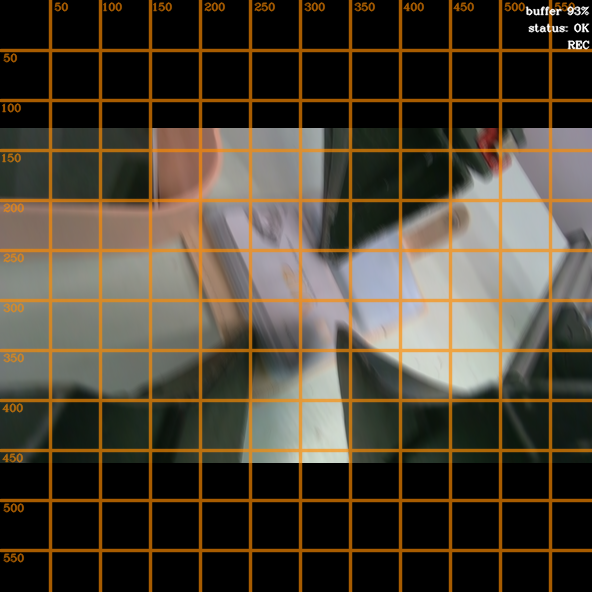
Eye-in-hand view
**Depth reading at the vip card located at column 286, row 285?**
158 millimeters.

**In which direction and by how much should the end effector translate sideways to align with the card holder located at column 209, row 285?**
Left: 43 millimeters.

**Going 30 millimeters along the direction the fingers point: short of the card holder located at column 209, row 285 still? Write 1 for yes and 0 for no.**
0

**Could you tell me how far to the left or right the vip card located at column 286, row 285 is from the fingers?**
Left: 4 millimeters.

